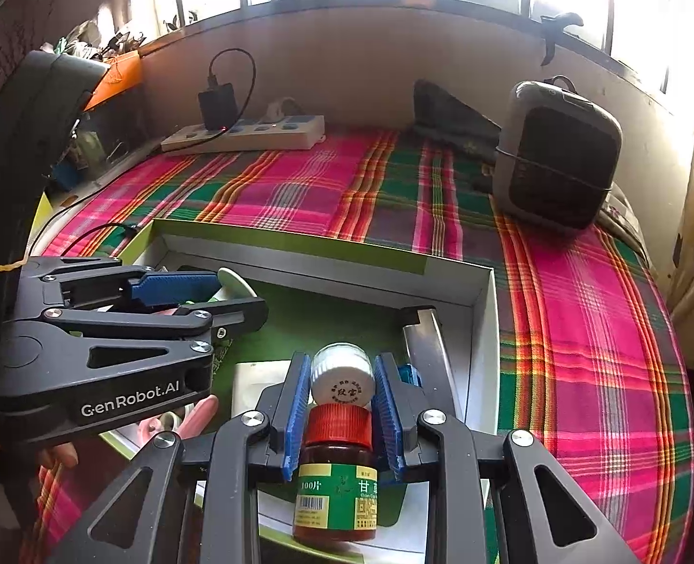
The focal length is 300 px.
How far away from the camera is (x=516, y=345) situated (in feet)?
0.51

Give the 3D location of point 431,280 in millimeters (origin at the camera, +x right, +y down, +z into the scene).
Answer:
(48, -1, 163)

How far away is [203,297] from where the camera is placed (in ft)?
0.52

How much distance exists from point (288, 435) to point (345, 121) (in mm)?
439

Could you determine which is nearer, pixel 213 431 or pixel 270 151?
pixel 213 431

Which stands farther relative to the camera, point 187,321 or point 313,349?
point 313,349

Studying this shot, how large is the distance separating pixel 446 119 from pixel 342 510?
0.41 meters

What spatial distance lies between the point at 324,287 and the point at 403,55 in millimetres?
347

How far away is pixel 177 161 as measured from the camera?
0.36m

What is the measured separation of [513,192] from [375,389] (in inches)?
8.50

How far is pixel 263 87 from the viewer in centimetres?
38.2

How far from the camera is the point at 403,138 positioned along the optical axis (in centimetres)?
36.8

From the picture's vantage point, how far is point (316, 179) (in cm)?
28.3

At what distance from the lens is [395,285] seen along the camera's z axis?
172mm

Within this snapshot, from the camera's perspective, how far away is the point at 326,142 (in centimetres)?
35.6

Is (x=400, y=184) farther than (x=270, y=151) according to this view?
No

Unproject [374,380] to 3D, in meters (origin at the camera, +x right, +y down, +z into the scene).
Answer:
(0.011, 0.037, 0.107)

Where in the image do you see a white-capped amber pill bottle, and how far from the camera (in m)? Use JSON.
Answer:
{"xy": [339, 475], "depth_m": 0.087}
